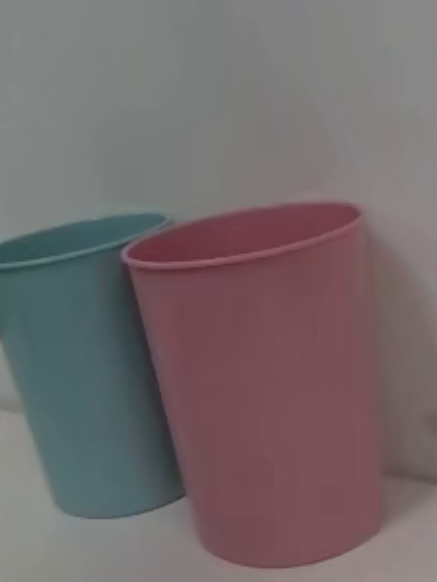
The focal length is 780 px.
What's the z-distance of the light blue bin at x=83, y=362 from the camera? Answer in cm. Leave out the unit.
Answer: 58
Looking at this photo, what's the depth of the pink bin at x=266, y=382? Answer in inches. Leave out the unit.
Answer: 19
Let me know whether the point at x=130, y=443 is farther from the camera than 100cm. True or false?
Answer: false
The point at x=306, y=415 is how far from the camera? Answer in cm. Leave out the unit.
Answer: 49
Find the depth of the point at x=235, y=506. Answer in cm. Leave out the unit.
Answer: 52
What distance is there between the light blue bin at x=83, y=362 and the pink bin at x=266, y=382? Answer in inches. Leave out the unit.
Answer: 7
